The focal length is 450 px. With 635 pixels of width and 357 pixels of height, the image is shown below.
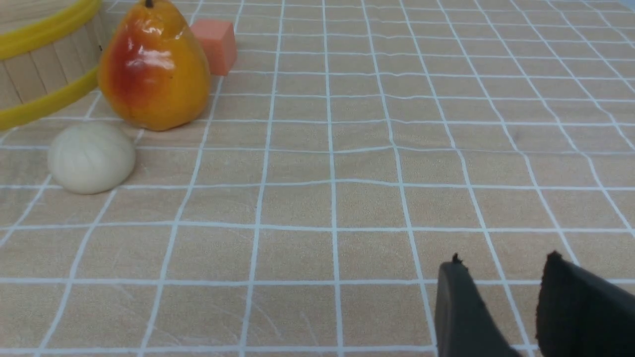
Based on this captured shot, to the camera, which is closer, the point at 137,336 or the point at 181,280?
the point at 137,336

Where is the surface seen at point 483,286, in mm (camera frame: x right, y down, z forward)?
(86, 55, 248)

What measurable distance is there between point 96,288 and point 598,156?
34.6cm

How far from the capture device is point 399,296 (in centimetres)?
24.2

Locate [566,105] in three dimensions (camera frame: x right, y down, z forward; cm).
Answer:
(20.4, -7.0, 38.7)

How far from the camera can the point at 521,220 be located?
0.286 m

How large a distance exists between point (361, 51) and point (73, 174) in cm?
28.8

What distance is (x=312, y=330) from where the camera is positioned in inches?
8.92

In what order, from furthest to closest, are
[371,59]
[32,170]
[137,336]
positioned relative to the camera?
[371,59]
[32,170]
[137,336]

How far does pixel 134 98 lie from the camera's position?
1.019ft

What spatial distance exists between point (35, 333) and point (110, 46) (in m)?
0.191

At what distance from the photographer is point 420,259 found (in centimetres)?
26.1

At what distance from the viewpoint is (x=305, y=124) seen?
35.7 centimetres

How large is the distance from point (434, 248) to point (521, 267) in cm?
4.9

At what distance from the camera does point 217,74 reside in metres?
0.407

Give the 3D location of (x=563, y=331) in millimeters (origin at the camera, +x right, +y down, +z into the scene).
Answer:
(54, 33, 102)

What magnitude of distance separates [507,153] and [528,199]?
0.049 m

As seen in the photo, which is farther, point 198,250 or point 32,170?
point 32,170

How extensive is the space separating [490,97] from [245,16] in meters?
0.281

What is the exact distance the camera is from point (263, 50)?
0.448m

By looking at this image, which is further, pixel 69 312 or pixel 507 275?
pixel 507 275

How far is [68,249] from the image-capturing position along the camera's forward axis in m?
0.260

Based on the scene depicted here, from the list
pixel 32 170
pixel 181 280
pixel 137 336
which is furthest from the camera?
pixel 32 170
